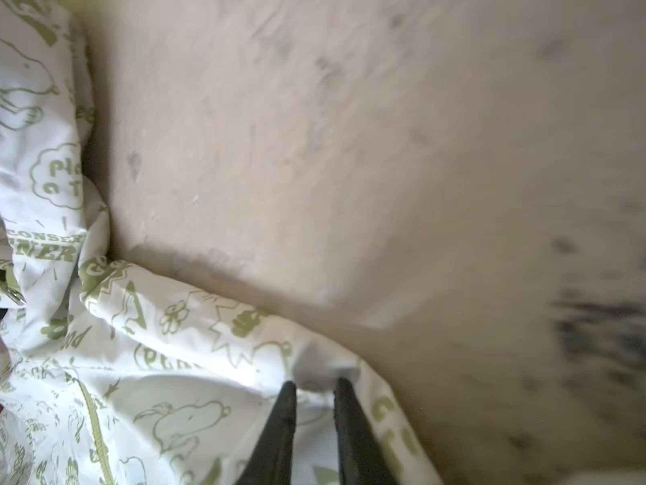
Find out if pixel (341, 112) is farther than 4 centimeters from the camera yes
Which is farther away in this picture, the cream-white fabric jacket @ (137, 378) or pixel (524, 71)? the cream-white fabric jacket @ (137, 378)
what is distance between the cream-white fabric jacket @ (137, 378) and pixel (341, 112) ~17.2 centimeters
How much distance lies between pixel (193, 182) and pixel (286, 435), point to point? ~11.1 centimeters
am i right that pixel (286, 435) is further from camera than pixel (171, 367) no
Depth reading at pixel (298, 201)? ~10.0 centimeters
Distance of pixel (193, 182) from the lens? ~13.1 centimeters
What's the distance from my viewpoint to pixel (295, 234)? ~10.2 centimeters
